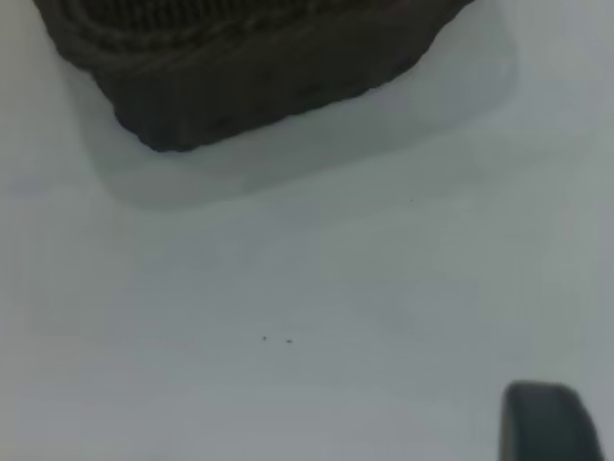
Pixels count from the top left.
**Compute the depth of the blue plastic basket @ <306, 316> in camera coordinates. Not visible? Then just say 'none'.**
none

**Measure the basket @ <266, 87> to the spot at <454, 271>, straight line. Not visible? Then just say 'none'.**
109 mm.

